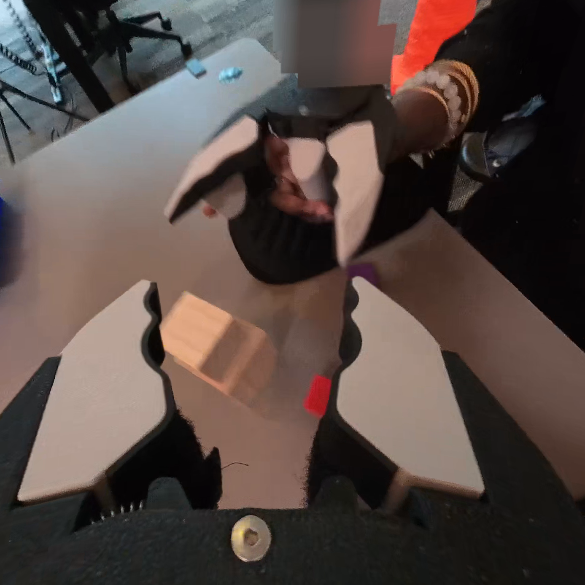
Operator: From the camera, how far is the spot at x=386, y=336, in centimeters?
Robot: About 9.8 centimeters.
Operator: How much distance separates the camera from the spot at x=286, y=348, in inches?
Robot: About 11.1 inches.
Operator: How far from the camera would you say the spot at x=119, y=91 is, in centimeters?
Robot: About 187.3 centimeters.
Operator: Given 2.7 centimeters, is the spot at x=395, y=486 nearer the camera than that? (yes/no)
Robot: No.
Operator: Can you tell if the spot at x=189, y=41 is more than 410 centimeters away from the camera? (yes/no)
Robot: No.
